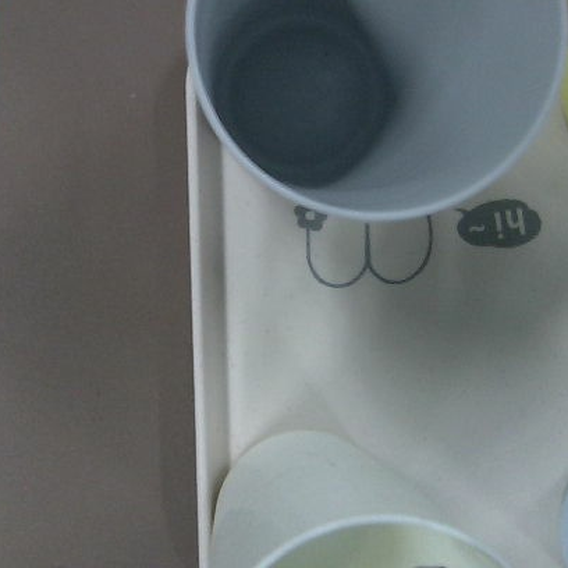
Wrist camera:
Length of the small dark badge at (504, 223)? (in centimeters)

2.8 centimeters

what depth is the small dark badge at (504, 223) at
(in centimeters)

21.6 centimeters

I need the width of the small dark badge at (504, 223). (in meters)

0.015 meters

